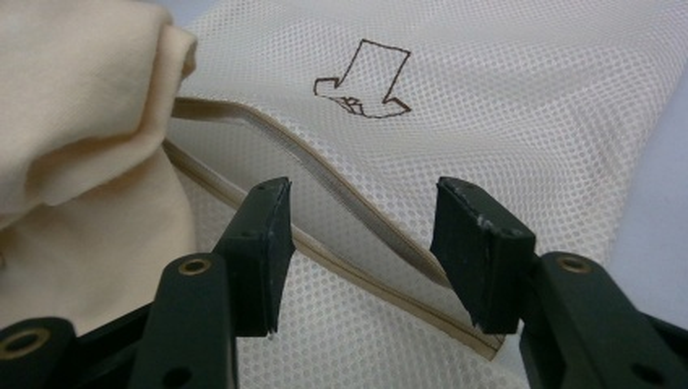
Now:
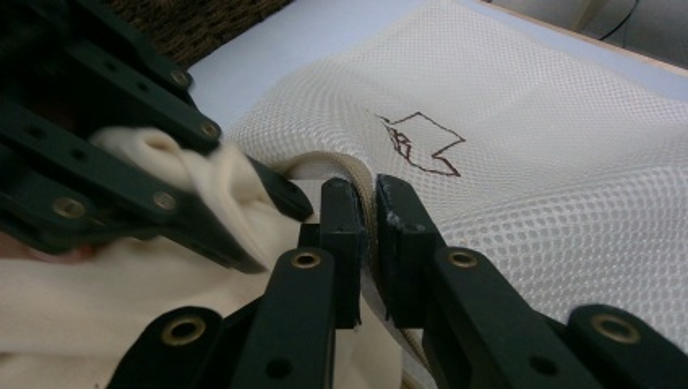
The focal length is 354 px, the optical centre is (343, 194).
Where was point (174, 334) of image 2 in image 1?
on the gripper
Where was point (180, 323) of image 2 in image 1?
on the gripper
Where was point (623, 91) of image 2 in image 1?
out of view
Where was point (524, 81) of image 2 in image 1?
out of view
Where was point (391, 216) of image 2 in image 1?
on the gripper
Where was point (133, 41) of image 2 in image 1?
out of view
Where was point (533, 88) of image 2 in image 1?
out of view
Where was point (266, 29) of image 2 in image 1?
out of view
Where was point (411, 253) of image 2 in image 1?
on the gripper
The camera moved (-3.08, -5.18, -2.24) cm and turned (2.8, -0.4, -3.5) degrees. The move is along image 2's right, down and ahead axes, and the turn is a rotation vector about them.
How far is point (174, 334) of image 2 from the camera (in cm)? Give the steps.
In image 1: it moves with the camera, so can't triangulate
Depth by eye ≈ 5.5 cm
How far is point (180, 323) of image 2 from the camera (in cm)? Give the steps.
In image 1: it moves with the camera, so can't triangulate
Depth by eye ≈ 5.6 cm
